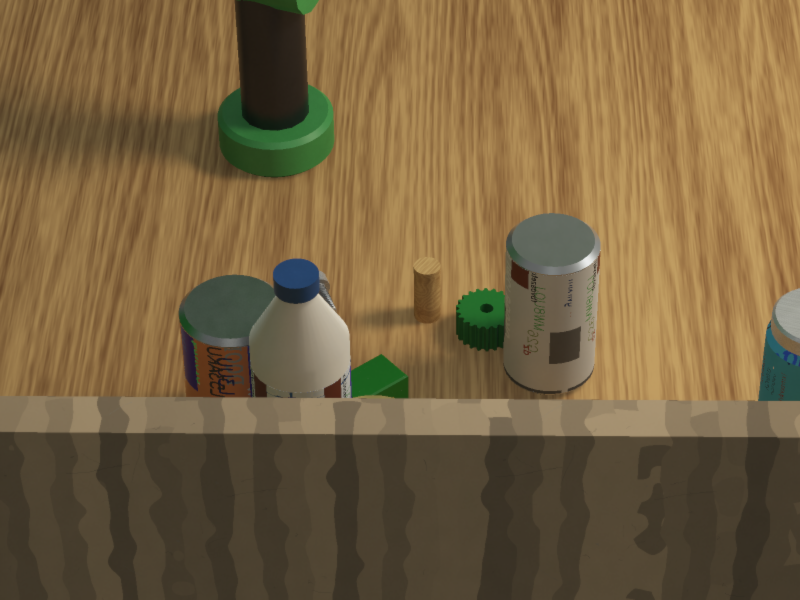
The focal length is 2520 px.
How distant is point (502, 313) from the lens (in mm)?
1843

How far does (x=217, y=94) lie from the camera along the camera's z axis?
82.03 inches

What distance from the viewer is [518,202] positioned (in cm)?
197.4

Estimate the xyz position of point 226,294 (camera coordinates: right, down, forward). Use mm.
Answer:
(-119, -4, 1730)

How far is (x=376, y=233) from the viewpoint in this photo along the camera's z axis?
1.95m

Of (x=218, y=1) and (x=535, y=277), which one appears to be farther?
(x=218, y=1)

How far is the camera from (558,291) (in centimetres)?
173.9

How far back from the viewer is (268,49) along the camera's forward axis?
1937mm

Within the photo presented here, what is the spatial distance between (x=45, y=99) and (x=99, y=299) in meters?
0.26

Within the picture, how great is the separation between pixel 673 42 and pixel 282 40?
0.38 metres

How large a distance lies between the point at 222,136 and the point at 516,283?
356 mm

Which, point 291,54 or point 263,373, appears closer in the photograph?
point 263,373

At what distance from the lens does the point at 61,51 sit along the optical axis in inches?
83.91

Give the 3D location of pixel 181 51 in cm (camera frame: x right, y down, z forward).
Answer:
(-18.5, -21.0, 212.9)

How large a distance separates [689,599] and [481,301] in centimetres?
84.3

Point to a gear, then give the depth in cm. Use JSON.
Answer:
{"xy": [481, 319], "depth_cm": 183.8}

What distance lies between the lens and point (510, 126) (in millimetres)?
2047

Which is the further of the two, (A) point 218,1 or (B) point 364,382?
(A) point 218,1
